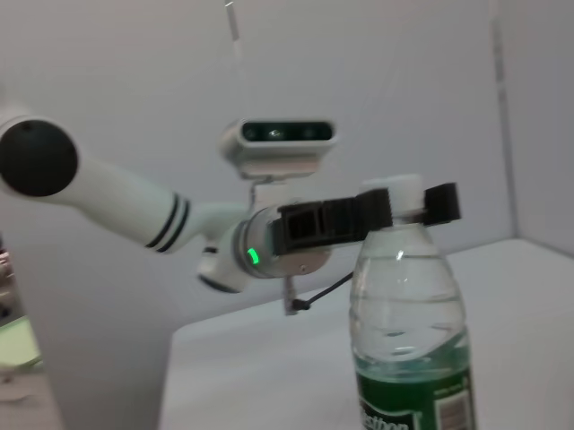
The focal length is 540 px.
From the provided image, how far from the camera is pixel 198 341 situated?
79.7 centimetres

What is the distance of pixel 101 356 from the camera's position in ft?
2.861

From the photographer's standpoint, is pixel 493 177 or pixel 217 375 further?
pixel 493 177

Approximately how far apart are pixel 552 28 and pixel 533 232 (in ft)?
1.120

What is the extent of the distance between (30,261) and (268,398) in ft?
1.464

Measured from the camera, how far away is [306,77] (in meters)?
0.842

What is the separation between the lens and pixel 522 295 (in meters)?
0.730

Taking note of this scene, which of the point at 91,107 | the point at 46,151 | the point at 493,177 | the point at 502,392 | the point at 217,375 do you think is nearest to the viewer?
the point at 46,151

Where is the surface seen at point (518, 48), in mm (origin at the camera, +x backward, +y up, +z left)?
(-845, 258, -348)

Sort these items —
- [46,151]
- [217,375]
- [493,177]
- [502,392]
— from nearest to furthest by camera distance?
[46,151] → [502,392] → [217,375] → [493,177]

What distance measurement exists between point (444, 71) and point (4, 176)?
679 millimetres

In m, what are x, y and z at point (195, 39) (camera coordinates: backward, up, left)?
(-0.802, 0.259, 0.142)

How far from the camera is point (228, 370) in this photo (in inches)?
27.28

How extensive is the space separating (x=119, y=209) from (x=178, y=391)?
0.289 meters

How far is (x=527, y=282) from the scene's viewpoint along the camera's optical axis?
2.508ft

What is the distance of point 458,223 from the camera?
94.7 cm

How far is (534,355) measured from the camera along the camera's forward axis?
0.584m

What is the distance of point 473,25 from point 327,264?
0.450m

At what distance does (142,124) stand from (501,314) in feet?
1.865

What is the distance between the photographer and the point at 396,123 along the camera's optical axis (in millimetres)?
884

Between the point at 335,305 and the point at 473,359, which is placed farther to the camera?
the point at 335,305

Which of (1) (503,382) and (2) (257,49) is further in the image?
(2) (257,49)

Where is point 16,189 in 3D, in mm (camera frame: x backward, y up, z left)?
(-433, 21, 218)
